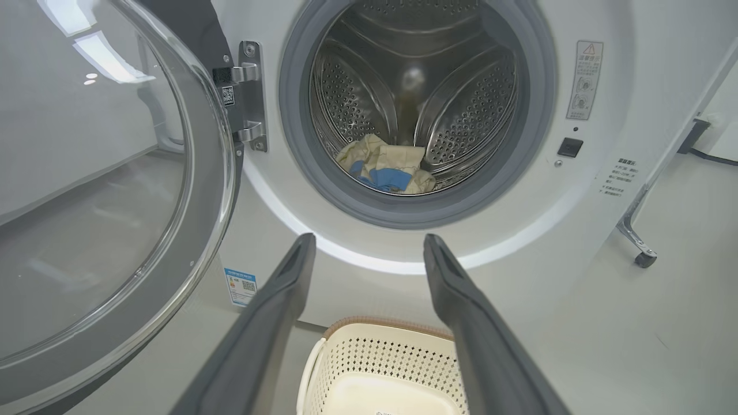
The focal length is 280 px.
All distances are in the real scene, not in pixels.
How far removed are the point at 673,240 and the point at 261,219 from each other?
1.541m

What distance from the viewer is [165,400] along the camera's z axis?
46.6cm

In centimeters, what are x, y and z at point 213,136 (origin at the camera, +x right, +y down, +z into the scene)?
(-13.6, -5.5, 24.4)

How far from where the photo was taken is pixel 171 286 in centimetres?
24.7

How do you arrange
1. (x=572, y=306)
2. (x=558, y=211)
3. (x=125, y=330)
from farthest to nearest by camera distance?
(x=572, y=306)
(x=558, y=211)
(x=125, y=330)

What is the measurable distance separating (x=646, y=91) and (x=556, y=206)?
0.518ft

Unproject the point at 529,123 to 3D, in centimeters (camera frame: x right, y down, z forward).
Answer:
(19.1, -9.1, 33.5)

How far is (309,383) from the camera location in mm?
405

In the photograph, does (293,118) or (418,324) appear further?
(418,324)

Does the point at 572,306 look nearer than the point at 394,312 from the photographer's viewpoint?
No

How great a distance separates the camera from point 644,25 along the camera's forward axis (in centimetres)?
25.5

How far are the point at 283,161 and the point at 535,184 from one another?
1.153 feet

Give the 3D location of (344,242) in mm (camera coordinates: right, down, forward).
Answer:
(-42, 72, 477)

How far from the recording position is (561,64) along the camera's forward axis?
29.9cm

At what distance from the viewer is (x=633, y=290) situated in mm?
832

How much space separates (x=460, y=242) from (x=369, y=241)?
0.144 metres

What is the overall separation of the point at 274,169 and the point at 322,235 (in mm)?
133

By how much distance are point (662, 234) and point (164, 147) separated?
1635 mm

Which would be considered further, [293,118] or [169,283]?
[293,118]

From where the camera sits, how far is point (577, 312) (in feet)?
2.427

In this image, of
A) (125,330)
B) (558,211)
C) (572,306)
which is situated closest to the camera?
(125,330)

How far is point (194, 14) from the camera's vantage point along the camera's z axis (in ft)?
0.782

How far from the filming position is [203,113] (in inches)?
9.09
